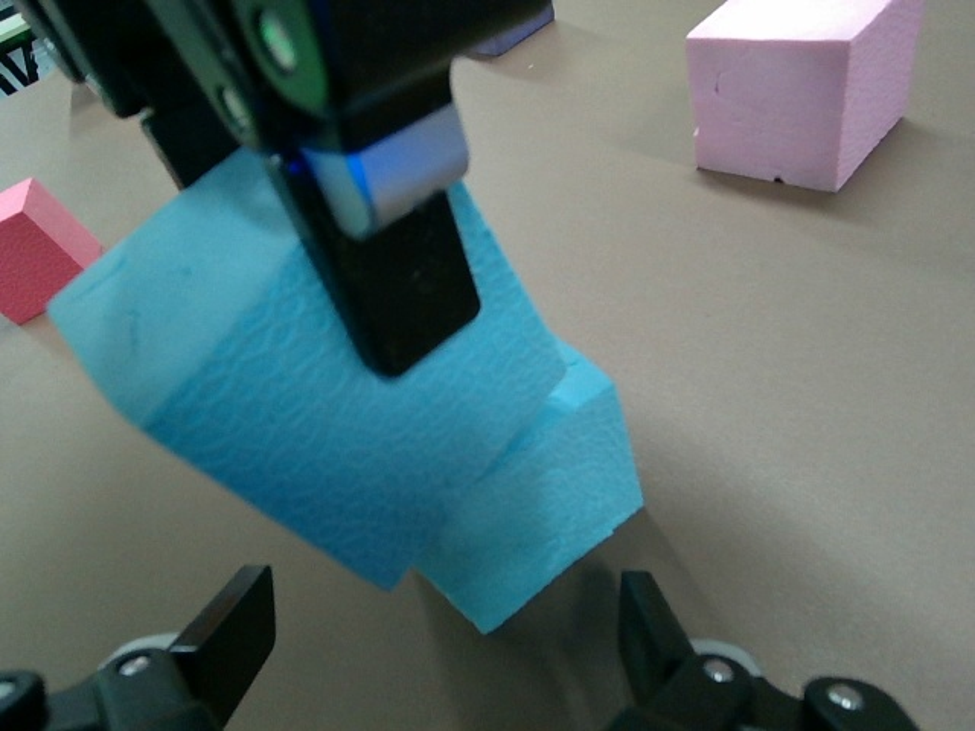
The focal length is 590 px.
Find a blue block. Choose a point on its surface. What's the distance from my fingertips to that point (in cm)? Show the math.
Where the fingertips would meet: pixel (452, 582), depth ≈ 16.4 cm
Blue block: pixel (204, 326), depth ≈ 8.7 cm
Ahead = object depth - fingertip depth = 8.7 - 16.4 = -7.7 cm
Right of the fingertips ≈ -3.2 cm
Down from the fingertips ≈ -6.6 cm
Total distance = sqrt(ahead^2 + right^2 + down^2) = sqrt((-7.7)^2 + (-3.2)^2 + (-6.6)^2) = 10.6 cm
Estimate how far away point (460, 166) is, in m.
0.079
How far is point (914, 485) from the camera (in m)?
0.158
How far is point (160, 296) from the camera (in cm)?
9.2
